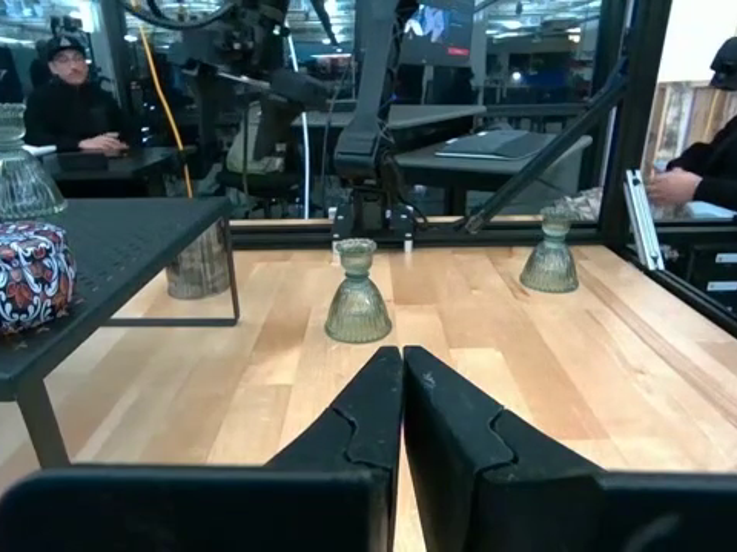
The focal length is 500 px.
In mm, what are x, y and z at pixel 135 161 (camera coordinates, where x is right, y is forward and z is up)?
(-764, 1600, 375)

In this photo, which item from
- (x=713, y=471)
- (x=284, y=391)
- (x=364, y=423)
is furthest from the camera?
(x=284, y=391)

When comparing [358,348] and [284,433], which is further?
[358,348]

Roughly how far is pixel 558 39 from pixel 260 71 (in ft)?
7.907

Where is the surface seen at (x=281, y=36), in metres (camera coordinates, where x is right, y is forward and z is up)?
(-0.091, 0.515, 0.250)

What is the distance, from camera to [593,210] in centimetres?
80.6

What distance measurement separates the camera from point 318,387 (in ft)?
1.400

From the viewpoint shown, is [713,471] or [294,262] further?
[294,262]

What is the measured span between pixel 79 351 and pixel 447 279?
430mm

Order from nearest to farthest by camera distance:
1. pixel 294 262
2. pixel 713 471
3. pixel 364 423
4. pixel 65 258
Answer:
pixel 364 423 → pixel 65 258 → pixel 713 471 → pixel 294 262

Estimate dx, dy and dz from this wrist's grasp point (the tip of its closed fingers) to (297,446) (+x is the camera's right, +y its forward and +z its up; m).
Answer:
(-0.015, -0.047, -0.002)

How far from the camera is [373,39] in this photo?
24.61 inches

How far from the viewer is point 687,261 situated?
0.710 meters

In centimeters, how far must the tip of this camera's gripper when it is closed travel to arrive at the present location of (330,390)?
32.4

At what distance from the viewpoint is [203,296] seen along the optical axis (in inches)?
23.01

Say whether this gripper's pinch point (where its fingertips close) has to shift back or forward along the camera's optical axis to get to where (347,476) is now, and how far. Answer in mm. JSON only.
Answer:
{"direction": "back", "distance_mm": 75}

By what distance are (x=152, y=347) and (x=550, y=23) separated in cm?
259.7

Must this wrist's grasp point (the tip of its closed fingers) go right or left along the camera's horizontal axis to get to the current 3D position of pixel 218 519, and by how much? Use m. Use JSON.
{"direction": "left", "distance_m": 0.017}

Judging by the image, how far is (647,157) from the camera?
75.7 centimetres

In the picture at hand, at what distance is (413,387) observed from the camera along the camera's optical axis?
87 mm

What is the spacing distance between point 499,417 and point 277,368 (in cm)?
40.1

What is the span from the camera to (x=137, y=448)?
354 millimetres

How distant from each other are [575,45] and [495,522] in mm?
2871

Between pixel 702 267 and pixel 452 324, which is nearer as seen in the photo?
pixel 452 324

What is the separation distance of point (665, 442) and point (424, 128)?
42.21 inches

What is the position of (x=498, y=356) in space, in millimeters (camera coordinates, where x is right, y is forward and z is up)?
(122, 472, -76)

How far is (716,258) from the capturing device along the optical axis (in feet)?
2.308
